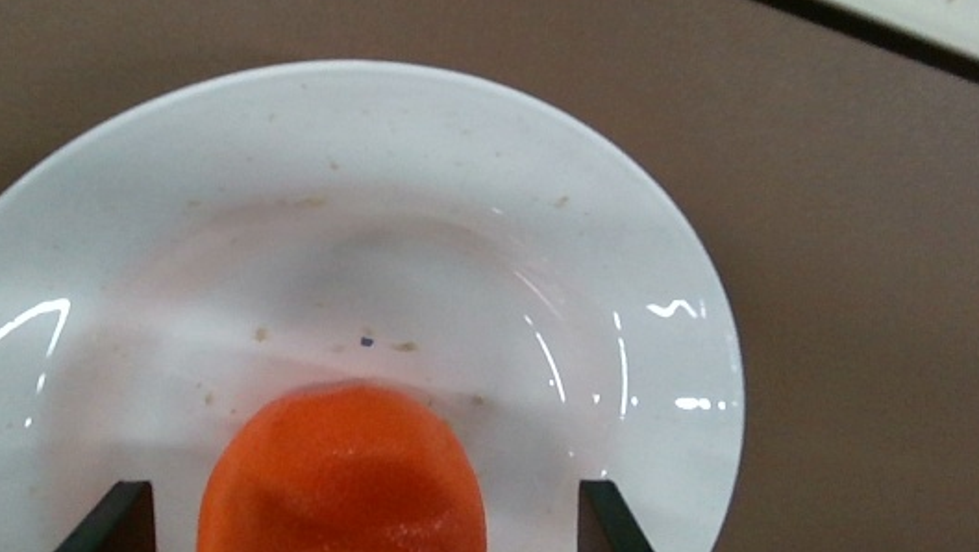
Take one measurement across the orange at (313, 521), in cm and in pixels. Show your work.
Actual size ≈ 6.9 cm
Edge pixels: (198, 521), (485, 521)
Size in the image = 485 - 198 = 287 px
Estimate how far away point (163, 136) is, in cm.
15.4
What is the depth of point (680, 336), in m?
0.199
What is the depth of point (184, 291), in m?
0.183
